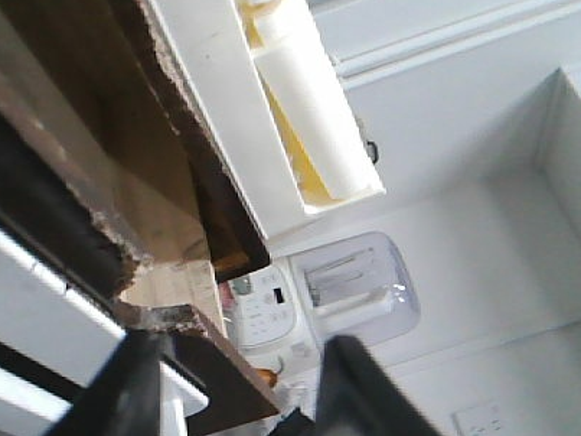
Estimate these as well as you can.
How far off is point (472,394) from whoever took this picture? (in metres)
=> 1.33
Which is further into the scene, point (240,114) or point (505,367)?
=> point (505,367)
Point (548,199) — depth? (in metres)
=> 1.42
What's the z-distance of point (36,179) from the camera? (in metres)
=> 0.15
